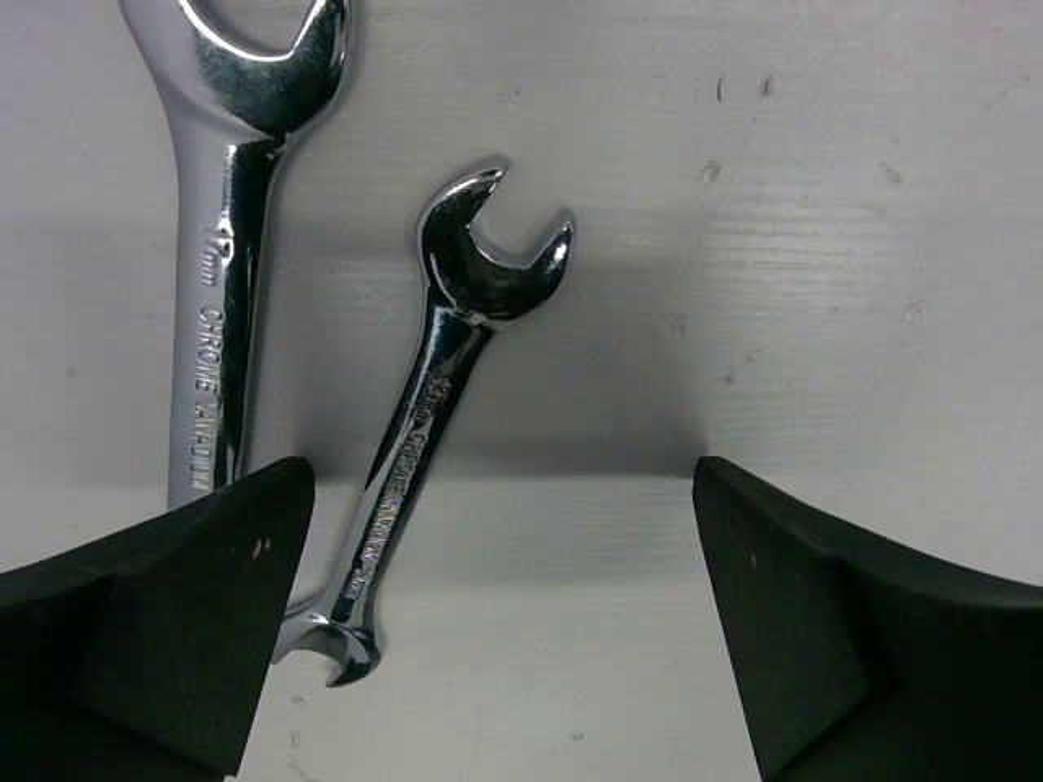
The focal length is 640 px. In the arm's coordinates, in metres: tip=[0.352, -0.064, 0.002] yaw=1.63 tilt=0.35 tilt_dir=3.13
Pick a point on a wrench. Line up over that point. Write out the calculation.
Wrench: at (476, 294)
Spot straight below the gripper: (500, 469)
Error right in the image: about -0.003 m
Error up in the image: about 0.045 m
Image right, in the arm's axes = (cos(yaw), sin(yaw)) = (cos(1.63), sin(1.63)) = (-0.059, 0.998)
Image up, in the arm's axes = (-sin(yaw), cos(yaw)) = (-0.998, -0.059)
Move = error right * image right + error up * image up = -0.003 * (-0.059, 0.998) + 0.045 * (-0.998, -0.059) = (-0.045, -0.006) m
Goal = tip + move = (0.352, -0.064) + (-0.045, -0.006) = (0.307, -0.070) m
Distance to move = sqrt((-0.045)^2 + (-0.006)^2) = 0.045 m
Lined up to begin with (within 0.02 m)? 0.045 >= 0.02, so no
